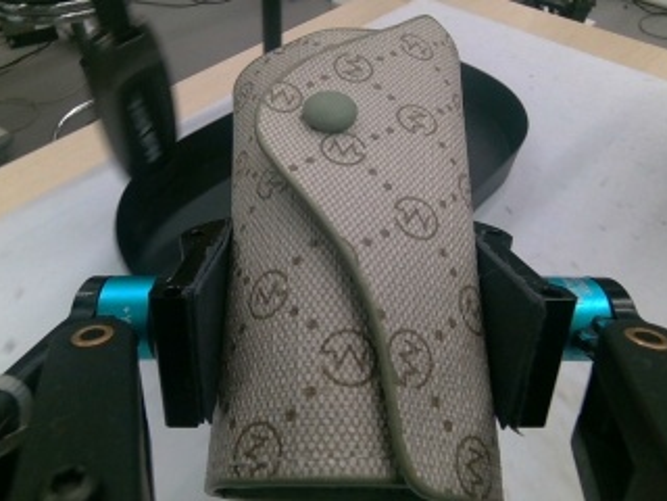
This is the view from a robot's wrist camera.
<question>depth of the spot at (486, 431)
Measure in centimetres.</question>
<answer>About 8.0 centimetres.</answer>
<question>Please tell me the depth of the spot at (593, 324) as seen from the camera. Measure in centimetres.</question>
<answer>About 8.2 centimetres.</answer>
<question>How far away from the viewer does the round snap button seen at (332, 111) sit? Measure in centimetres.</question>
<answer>About 9.2 centimetres.</answer>
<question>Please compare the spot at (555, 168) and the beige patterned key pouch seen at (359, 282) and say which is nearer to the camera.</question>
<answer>The beige patterned key pouch seen at (359, 282).</answer>
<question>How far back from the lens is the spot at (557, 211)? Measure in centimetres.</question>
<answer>About 30.2 centimetres.</answer>
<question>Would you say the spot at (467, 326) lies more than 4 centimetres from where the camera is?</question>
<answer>Yes.</answer>
